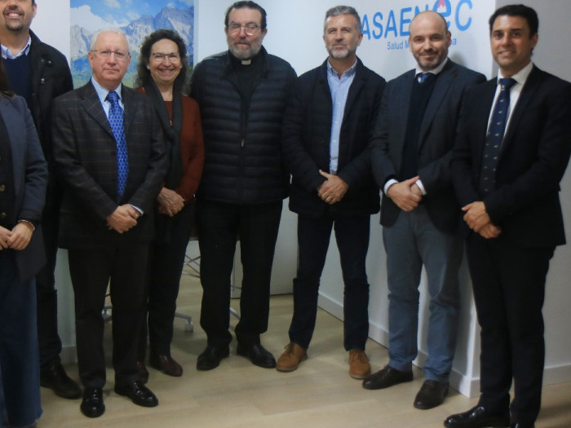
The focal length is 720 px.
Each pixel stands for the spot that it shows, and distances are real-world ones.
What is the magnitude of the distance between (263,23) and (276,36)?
76.2 inches

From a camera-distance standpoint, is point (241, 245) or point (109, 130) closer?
point (109, 130)

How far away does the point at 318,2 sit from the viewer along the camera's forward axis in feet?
15.9

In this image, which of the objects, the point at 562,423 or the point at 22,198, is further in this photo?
the point at 562,423

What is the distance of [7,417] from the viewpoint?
287 centimetres

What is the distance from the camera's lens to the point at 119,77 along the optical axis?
3.08 metres

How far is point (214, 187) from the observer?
361 centimetres

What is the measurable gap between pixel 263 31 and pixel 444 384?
76.2 inches

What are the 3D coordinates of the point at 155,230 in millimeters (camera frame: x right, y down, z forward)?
(-617, 77, 3395)

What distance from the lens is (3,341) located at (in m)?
2.75

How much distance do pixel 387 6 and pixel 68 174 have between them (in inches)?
84.4

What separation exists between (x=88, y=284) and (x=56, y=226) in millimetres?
362

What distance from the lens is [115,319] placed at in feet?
10.6

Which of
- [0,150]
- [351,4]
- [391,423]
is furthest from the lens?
[351,4]

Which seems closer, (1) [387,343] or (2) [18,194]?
(2) [18,194]

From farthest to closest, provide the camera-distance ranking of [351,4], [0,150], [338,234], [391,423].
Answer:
1. [351,4]
2. [338,234]
3. [391,423]
4. [0,150]

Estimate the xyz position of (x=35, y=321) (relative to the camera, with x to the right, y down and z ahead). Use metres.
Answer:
(-0.98, 0.42, 2.79)

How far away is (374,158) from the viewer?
348 centimetres

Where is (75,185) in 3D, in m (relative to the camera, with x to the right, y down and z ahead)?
(-0.87, -0.12, 2.95)

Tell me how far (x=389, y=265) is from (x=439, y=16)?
1.19 metres

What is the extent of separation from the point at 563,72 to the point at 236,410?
7.06 ft

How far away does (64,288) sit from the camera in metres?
3.67

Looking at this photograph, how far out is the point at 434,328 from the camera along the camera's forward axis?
11.3 feet
